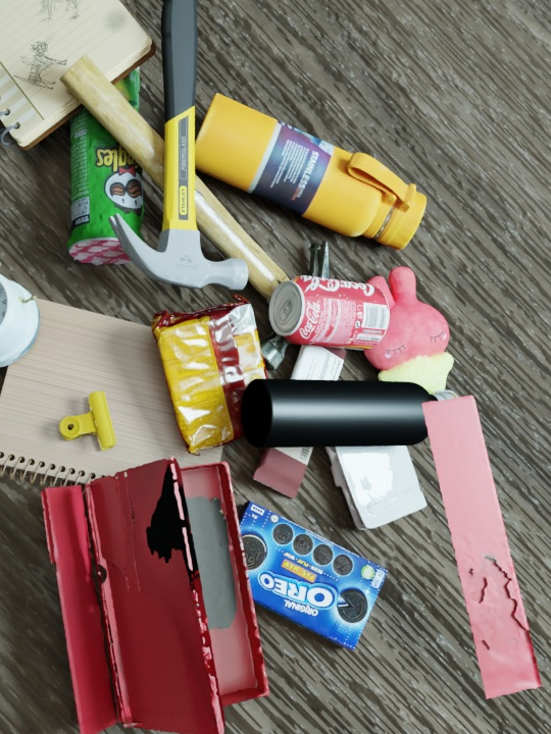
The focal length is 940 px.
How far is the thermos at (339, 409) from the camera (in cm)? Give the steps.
Edges: (241, 399), (436, 399)
Actual size across the line of sight ≈ 18.0 cm
Apparent size = 436 − 241 = 195 px
Distance = focal length × actual size / apparent size = 940 × 18.0 / 195 = 86.8 cm
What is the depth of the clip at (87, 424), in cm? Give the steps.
Edges: (100, 391), (100, 449)
Actual size across the line of sight ≈ 5.3 cm
Apparent size = 449 − 391 = 58 px
Distance = focal length × actual size / apparent size = 940 × 5.3 / 58 = 85.9 cm
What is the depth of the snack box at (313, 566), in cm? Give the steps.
Edges: (239, 527), (377, 597)
Actual size across the line of sight ≈ 14.5 cm
Apparent size = √((377 − 239)² + (597 − 527)²) = 155 px
Distance = focal length × actual size / apparent size = 940 × 14.5 / 155 = 87.9 cm
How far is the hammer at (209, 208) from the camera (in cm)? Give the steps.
Edges: (82, 57), (313, 367)
Actual size across the line of sight ≈ 36.1 cm
Apparent size = √((313 − 82)² + (367 − 57)²) = 387 px
Distance = focal length × actual size / apparent size = 940 × 36.1 / 387 = 87.7 cm
